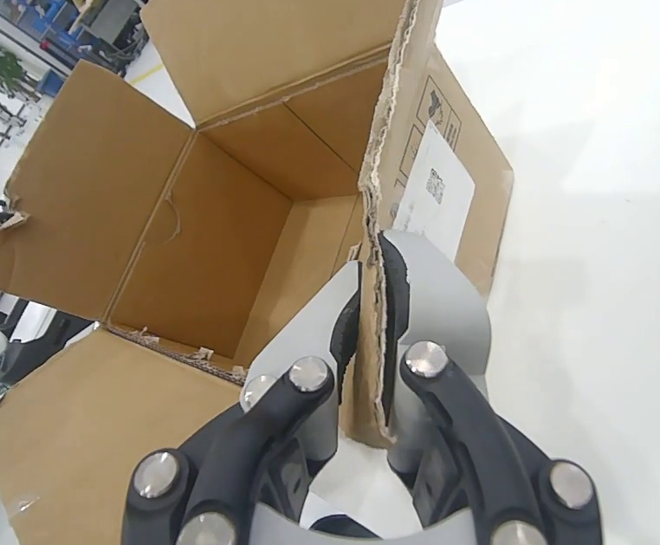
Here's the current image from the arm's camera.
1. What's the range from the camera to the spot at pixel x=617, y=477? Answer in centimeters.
22.1 cm
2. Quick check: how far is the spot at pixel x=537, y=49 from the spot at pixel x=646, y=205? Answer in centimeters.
21.2 cm
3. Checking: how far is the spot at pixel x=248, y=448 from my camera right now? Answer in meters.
0.074 m
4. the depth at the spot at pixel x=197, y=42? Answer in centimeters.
37.2 cm
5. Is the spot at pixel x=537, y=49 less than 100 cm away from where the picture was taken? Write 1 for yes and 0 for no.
1
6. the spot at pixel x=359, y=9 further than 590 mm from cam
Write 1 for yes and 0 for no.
0
